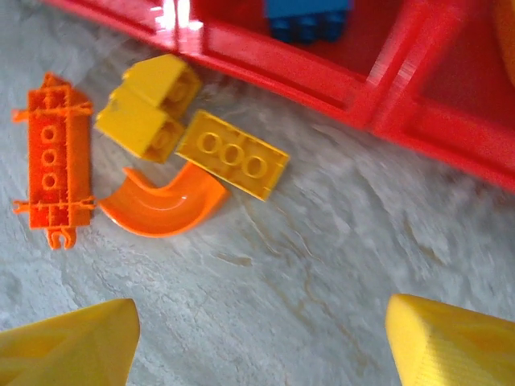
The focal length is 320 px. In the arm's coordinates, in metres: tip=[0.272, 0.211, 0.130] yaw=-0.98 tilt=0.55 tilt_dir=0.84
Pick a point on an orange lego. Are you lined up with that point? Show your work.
Orange lego: at (59, 205)
Going straight down, the gripper lands at: (287, 262)
Offset right in the picture ≈ -0.148 m
Offset up in the picture ≈ 0.040 m
Picture right, in the arm's axes = (cos(yaw), sin(yaw)) = (cos(-0.98), sin(-0.98)) = (0.557, -0.830)
Picture up, in the arm's axes = (-sin(yaw), cos(yaw)) = (0.830, 0.557)
Move = offset right × picture right + offset up × picture up = -0.148 × (0.557, -0.830) + 0.040 × (0.830, 0.557) = (-0.049, 0.145) m
Goal = tip + move = (0.272, 0.211) + (-0.049, 0.145) = (0.223, 0.356) m
Length of the move = √((-0.049)² + 0.145²) = 0.153 m
Lined up (within 0.02 m)? 0.153 ≥ 0.02, so no
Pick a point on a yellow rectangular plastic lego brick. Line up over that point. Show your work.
Yellow rectangular plastic lego brick: at (215, 145)
Going straight down, the gripper lands at: (287, 262)
Offset right in the picture ≈ -0.041 m
Offset up in the picture ≈ 0.076 m
Picture right, in the arm's axes = (cos(yaw), sin(yaw)) = (cos(-0.98), sin(-0.98)) = (0.557, -0.830)
Picture up, in the arm's axes = (-sin(yaw), cos(yaw)) = (0.830, 0.557)
Move = offset right × picture right + offset up × picture up = -0.041 × (0.557, -0.830) + 0.076 × (0.830, 0.557) = (0.040, 0.076) m
Goal = tip + move = (0.272, 0.211) + (0.040, 0.076) = (0.312, 0.287) m
Length of the move = √(0.040² + 0.076²) = 0.086 m
Already lined up (within 0.02 m)? 0.086 ≥ 0.02, so no
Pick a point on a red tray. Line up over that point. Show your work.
Red tray: at (414, 74)
Going straight down, the gripper lands at: (287, 262)
Offset right in the picture ≈ 0.065 m
Offset up in the picture ≈ 0.093 m
Picture right, in the arm's axes = (cos(yaw), sin(yaw)) = (cos(-0.98), sin(-0.98)) = (0.557, -0.830)
Picture up, in the arm's axes = (-sin(yaw), cos(yaw)) = (0.830, 0.557)
Move = offset right × picture right + offset up × picture up = 0.065 × (0.557, -0.830) + 0.093 × (0.830, 0.557) = (0.113, -0.002) m
Goal = tip + move = (0.272, 0.211) + (0.113, -0.002) = (0.385, 0.209) m
Length of the move = √(0.113² + (-0.002)²) = 0.113 m
Already lined up (within 0.02 m)? 0.113 ≥ 0.02, so no
